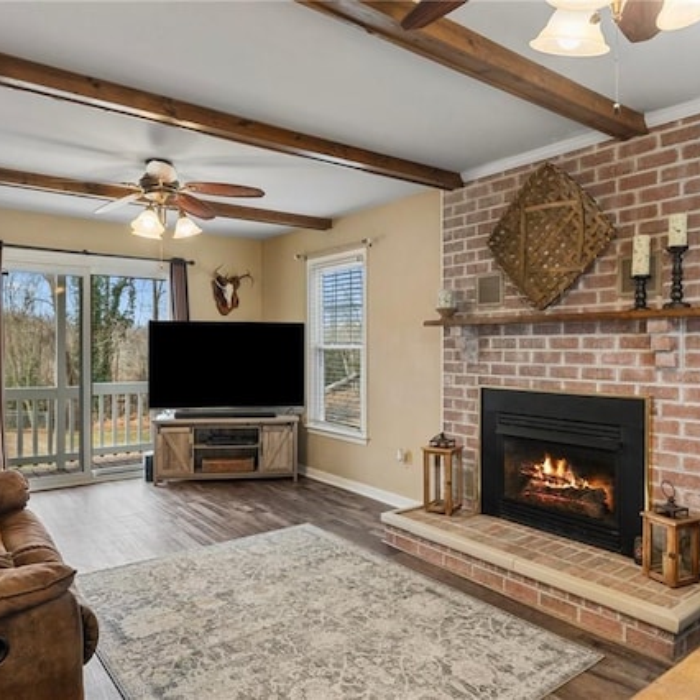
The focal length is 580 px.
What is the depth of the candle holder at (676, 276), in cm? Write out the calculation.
Endpoints: (677, 245), (677, 307)
Physical span ≈ 30.2 cm
Span in pixels = 307 - 245 = 62 px
Depth = focal length · physical span / span in pixels = 580 · 30.2 / 62 = 282.5 cm
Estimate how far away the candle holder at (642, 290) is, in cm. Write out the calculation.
Endpoints: (641, 275), (642, 309)
Physical span ≈ 17.3 cm
Span in pixels = √((642 - 641)² + (309 - 275)²) = 34 px
Depth = focal length · physical span / span in pixels = 580 · 17.3 / 34 = 295.1 cm
